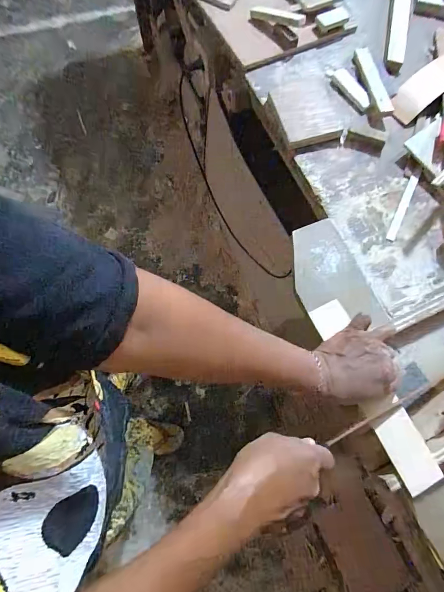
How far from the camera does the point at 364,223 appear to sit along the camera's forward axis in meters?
0.487

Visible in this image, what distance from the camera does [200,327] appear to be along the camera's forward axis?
10.25 inches

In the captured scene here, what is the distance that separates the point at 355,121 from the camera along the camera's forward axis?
20.71 inches

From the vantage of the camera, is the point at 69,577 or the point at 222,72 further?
the point at 222,72

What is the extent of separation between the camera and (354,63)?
1.871ft

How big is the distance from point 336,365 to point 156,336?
0.208m

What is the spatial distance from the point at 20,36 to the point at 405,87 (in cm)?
178.8

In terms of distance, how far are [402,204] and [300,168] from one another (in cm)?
16.4

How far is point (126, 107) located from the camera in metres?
1.410

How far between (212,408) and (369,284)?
85.7cm

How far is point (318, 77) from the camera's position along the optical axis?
0.558 metres

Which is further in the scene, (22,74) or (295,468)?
(22,74)

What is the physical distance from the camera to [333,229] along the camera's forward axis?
1.589 feet

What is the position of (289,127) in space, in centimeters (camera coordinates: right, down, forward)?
(10.8, -26.7, 52.0)

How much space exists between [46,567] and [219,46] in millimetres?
828

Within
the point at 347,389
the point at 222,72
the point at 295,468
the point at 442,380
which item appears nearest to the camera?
the point at 295,468

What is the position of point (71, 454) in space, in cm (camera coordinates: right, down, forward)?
(-9.3, 9.8, 22.0)

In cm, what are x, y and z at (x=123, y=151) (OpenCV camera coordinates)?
(-44.1, -65.2, 153.0)

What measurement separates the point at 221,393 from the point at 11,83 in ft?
5.818

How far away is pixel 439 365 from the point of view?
0.409 metres

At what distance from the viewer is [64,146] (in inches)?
60.54

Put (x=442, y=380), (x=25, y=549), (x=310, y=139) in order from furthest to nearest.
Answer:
(x=310, y=139) > (x=442, y=380) > (x=25, y=549)

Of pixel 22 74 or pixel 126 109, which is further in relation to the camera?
pixel 22 74
